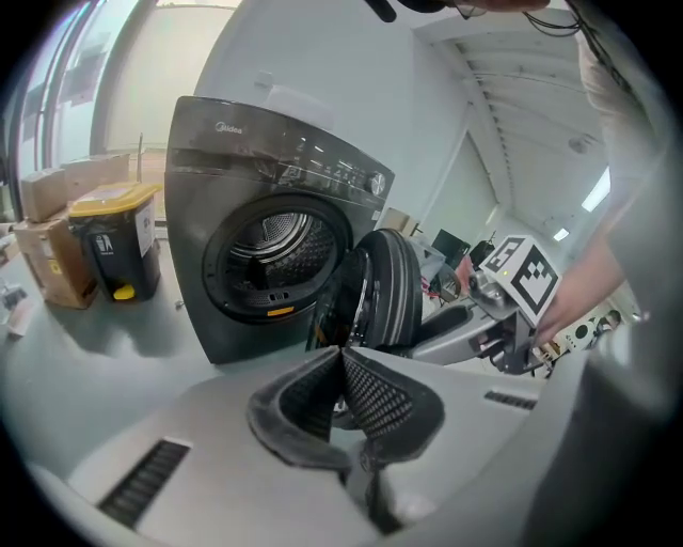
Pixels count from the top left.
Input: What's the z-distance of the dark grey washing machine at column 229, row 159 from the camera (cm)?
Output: 22.2 centimetres
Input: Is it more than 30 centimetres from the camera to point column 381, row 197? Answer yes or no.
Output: yes
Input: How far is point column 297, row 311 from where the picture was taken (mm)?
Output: 609 millimetres
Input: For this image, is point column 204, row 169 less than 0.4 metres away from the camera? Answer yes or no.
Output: yes
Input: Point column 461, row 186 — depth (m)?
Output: 2.245 metres
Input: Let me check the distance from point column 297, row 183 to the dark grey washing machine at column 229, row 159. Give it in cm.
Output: 14.3 centimetres
